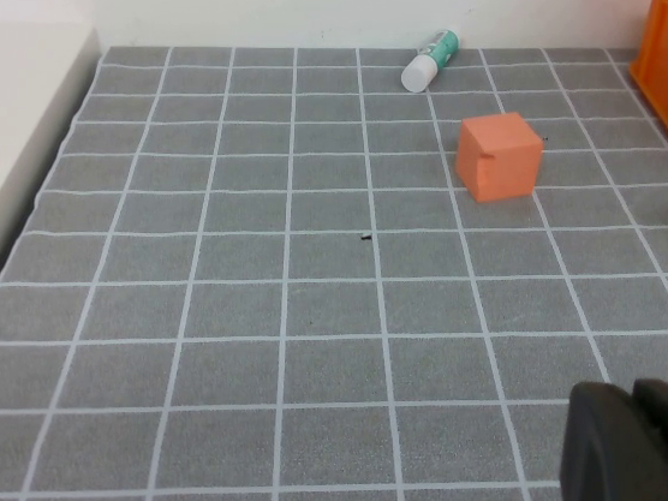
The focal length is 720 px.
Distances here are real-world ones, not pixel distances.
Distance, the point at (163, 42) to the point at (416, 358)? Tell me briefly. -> That's roughly 0.369 m.
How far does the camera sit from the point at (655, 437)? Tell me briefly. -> I'd estimate 0.091 m.
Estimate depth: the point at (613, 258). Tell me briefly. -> It's 0.392 m away.
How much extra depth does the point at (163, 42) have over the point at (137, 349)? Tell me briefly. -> It's 0.240 m deeper.
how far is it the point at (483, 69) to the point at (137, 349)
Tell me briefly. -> 0.352 m
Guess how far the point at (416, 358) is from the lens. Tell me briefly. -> 0.339 m.
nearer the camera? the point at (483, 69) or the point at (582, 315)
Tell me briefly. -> That would be the point at (582, 315).
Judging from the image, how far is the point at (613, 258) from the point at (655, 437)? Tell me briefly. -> Somewhere around 0.322 m.
